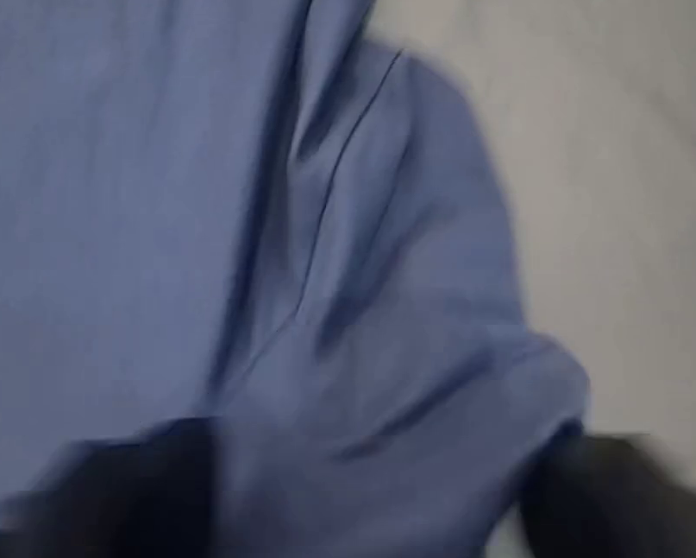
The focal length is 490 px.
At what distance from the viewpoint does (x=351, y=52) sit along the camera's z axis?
211mm

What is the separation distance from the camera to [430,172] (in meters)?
0.19

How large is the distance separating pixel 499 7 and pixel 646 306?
159mm

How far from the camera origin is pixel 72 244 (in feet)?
0.64

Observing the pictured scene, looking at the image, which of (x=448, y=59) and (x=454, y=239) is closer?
(x=454, y=239)

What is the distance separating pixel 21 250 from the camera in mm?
197

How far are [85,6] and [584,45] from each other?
0.27 m

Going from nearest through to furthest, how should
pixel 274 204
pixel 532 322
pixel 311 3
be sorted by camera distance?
pixel 532 322
pixel 274 204
pixel 311 3

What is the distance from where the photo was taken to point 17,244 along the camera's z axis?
19.8 centimetres

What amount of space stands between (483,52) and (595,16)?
7.4 centimetres

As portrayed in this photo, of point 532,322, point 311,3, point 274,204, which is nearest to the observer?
point 532,322

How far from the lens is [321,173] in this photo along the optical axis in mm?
189

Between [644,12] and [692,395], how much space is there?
0.20 m

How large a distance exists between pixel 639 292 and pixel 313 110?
0.500ft

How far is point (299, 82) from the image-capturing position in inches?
8.04

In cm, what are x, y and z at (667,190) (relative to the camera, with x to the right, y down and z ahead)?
(13.8, -3.5, 18.1)

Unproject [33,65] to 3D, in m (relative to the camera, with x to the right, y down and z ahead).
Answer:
(-0.174, -0.111, 0.216)

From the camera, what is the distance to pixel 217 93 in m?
0.20

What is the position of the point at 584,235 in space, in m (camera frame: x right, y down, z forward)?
(0.093, -0.015, 0.179)

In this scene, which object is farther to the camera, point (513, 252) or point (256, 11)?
point (256, 11)

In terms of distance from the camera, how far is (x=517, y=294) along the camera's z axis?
17.5cm

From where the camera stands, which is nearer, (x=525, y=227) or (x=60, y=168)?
(x=525, y=227)

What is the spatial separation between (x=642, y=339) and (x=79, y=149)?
0.26m
